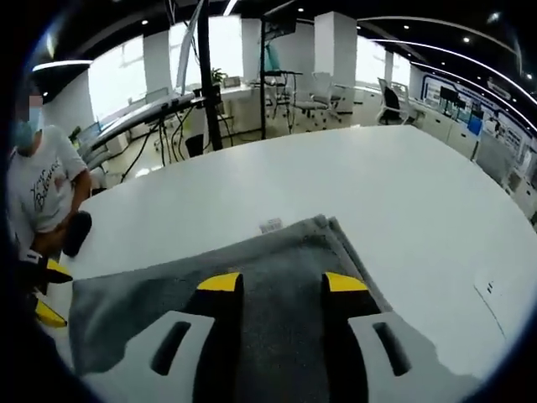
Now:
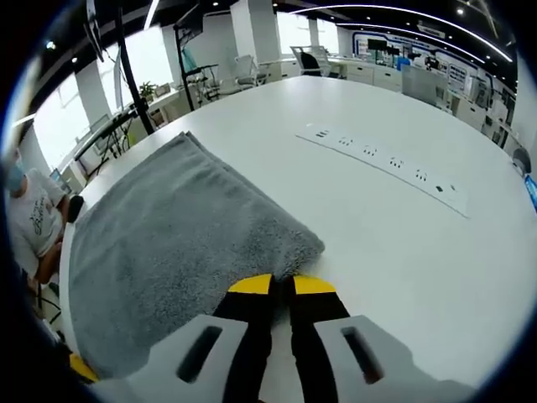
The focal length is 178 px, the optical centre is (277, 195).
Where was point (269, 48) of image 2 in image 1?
[346, 71]
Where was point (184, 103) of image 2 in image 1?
[254, 104]
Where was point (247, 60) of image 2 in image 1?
[326, 78]
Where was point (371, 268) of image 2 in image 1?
out of view
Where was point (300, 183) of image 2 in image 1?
out of view
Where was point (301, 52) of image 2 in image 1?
[386, 87]
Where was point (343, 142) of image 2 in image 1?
out of view
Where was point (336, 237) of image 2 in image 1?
out of view
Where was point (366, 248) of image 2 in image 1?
out of view
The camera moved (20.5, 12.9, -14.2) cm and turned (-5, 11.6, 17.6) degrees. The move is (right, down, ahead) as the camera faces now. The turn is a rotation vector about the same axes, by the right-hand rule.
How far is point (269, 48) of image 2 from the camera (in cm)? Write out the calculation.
Match in image 1: (346, 71)
Lens distortion: too large to triangulate
Depth by eye ~ 311.4 cm
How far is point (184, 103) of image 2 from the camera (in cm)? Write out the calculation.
Match in image 1: (254, 104)
Lens distortion: too large to triangulate
Depth by eye ~ 163.2 cm
